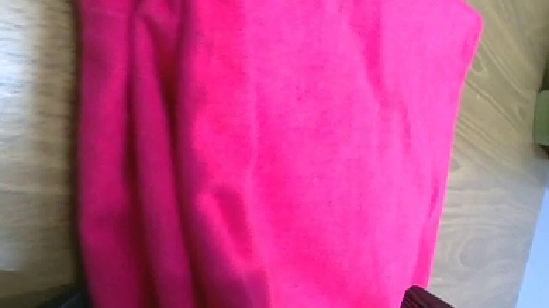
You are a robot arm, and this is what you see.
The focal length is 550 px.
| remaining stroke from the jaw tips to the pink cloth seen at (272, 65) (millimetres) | 53 |
